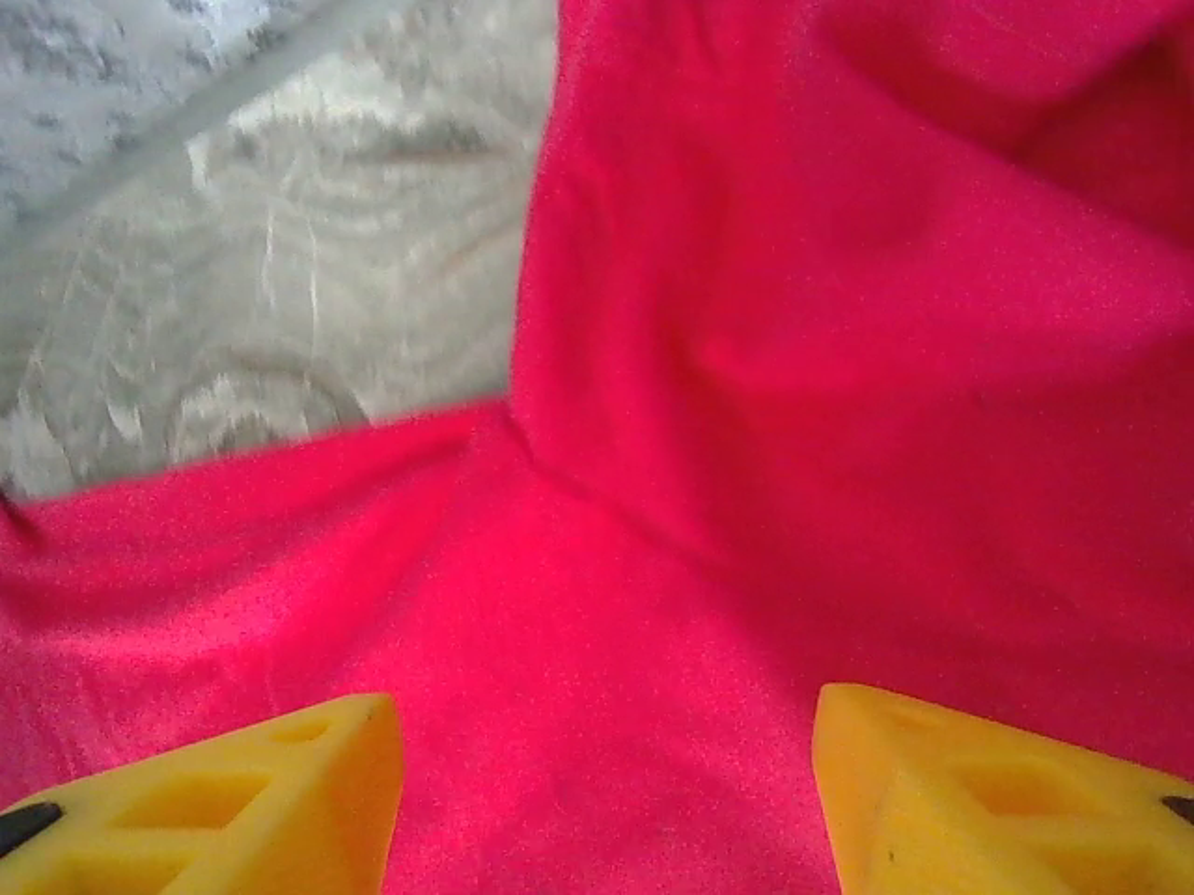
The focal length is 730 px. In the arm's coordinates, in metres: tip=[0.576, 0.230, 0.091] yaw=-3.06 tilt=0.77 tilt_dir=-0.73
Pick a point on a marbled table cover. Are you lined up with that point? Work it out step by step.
Marbled table cover: pixel (282, 224)
Spot straight below the gripper: (780, 647)
Offset right in the picture ≈ -0.167 m
Offset up in the picture ≈ 0.127 m
Picture right, in the arm's axes = (cos(yaw), sin(yaw)) = (cos(-3.06), sin(-3.06)) = (-0.997, -0.082)
Picture up, in the arm's axes = (-sin(yaw), cos(yaw)) = (0.082, -0.997)
Move = offset right × picture right + offset up × picture up = -0.167 × (-0.997, -0.082) + 0.127 × (0.082, -0.997) = (0.177, -0.113) m
New position = tip + move = (0.576, 0.230) + (0.177, -0.113) = (0.753, 0.117) m
Length of the move = √(0.177² + (-0.113)²) = 0.210 m
Lined up (within 0.02 m)? 0.210 ≥ 0.02, so no
